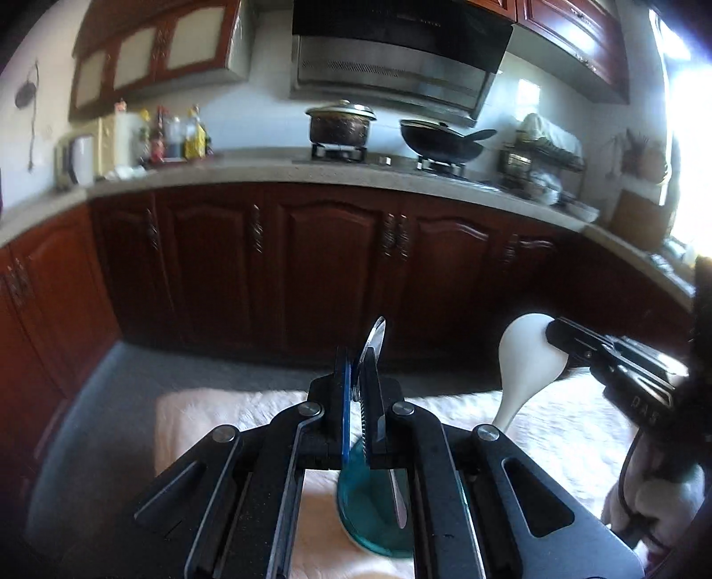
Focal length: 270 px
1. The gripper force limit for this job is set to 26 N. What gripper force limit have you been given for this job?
My gripper force limit for this job is 26 N.
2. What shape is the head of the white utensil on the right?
It is a rounded oval that narrows toward the handle.
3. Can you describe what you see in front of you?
I see a kitchen with dark reddish-brown cabinets and cookware on a stove, while black gripper jaws in the foreground hold a shiny metal utensil over a teal container and a white spoon-like utensil is held at the right.
4. Depth estimate for the pot at pixel (340, 122), please.
78.4 centimeters, roughly.
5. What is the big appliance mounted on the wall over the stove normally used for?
It is normally used to draw away smoke, steam and cooking smells.
